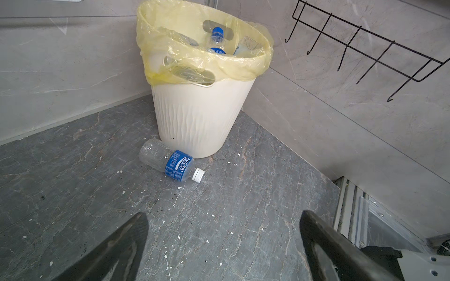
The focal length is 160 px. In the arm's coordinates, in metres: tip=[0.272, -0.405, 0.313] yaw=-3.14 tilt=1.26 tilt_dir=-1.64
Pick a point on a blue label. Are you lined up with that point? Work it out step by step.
Blue label: at (170, 163)
Going straight down, the gripper lands at: (187, 278)
Gap right in the image ≈ -0.074 m
Gap up in the image ≈ 0.187 m
Image right, in the arm's axes = (cos(yaw), sin(yaw)) = (cos(-3.14), sin(-3.14)) = (-1.000, -0.002)
Image up, in the arm's axes = (-sin(yaw), cos(yaw)) = (0.002, -1.000)
Move = gap right × image right + gap up × image up = -0.074 × (-1.000, -0.002) + 0.187 × (0.002, -1.000) = (0.074, -0.187) m
Goal = tip + move = (0.272, -0.405) + (0.074, -0.187) = (0.346, -0.592) m
Distance to move = √(0.074² + (-0.187)²) = 0.201 m
Lined up (within 0.02 m)? 0.201 ≥ 0.02, so no
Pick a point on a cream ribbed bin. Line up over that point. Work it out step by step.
Cream ribbed bin: at (194, 116)
Going straight down, the gripper lands at: (187, 278)
Gap right in the image ≈ -0.034 m, after correcting for the viewing angle (in raw pixels, the point is right of the landing spot)
Gap up in the image ≈ 0.228 m
Image right, in the arm's axes = (cos(yaw), sin(yaw)) = (cos(-3.14), sin(-3.14)) = (-1.000, -0.002)
Image up, in the arm's axes = (-sin(yaw), cos(yaw)) = (0.002, -1.000)
Move = gap right × image right + gap up × image up = -0.034 × (-1.000, -0.002) + 0.228 × (0.002, -1.000) = (0.034, -0.228) m
Goal = tip + move = (0.272, -0.405) + (0.034, -0.228) = (0.306, -0.633) m
Distance to move = √(0.034² + (-0.228)²) = 0.231 m
Lined up to begin with (within 0.02 m)? 0.231 ≥ 0.02, so no
